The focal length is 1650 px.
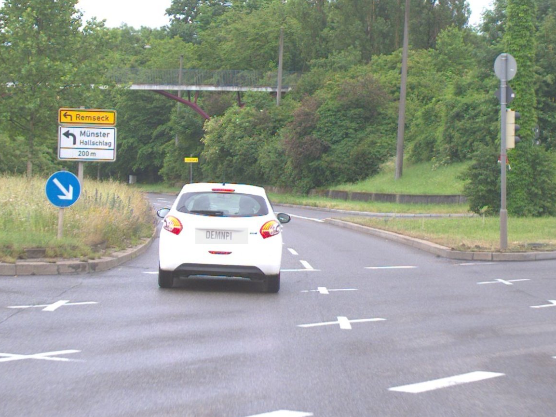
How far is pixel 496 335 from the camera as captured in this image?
17.6 m

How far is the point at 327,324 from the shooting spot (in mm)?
18196

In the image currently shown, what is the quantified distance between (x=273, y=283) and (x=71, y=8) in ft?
148

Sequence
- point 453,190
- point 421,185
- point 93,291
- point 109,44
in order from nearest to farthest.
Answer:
point 93,291
point 109,44
point 453,190
point 421,185

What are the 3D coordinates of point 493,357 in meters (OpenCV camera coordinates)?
(1.96, 1.36, 15.12)

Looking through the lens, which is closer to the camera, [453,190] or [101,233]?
[101,233]

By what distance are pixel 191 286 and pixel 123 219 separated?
8.14 meters

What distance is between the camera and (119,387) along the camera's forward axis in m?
12.2

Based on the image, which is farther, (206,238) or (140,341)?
(206,238)

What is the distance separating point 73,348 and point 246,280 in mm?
7498

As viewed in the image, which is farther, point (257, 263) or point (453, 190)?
point (453, 190)

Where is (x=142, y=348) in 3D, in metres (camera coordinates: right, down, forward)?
(-1.24, 1.28, 15.17)

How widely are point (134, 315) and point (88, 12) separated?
48.9 metres

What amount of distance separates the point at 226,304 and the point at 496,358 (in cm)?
611

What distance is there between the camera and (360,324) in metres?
18.3

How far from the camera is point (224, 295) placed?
70.8ft

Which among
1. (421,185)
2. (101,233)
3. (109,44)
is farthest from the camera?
(421,185)

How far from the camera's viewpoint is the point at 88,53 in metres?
66.1

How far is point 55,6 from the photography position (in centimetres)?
6501

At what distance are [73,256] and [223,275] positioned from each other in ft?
15.0

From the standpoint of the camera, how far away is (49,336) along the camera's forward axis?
51.4ft

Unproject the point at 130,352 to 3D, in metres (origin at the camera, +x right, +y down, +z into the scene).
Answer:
(-1.30, 1.26, 14.53)

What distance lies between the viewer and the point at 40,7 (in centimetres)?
6647
